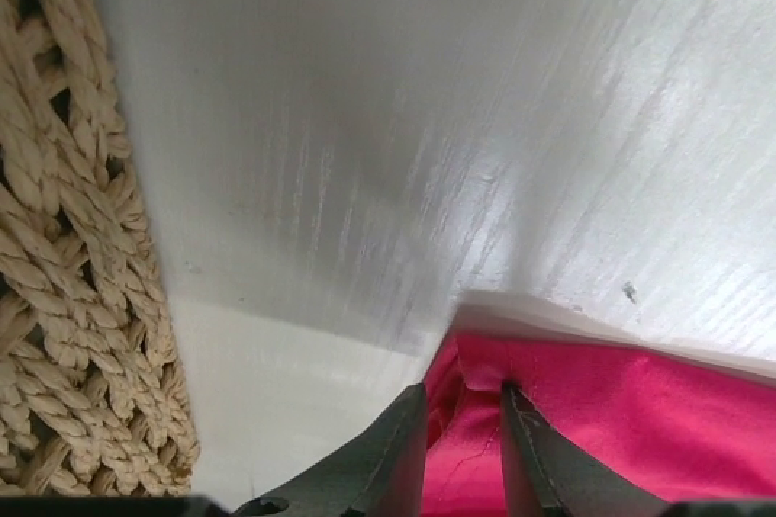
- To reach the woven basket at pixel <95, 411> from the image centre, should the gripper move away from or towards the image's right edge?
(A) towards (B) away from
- B
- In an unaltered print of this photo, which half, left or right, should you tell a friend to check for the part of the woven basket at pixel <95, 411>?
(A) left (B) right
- A
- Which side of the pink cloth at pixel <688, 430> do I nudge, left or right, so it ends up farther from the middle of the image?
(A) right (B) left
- B
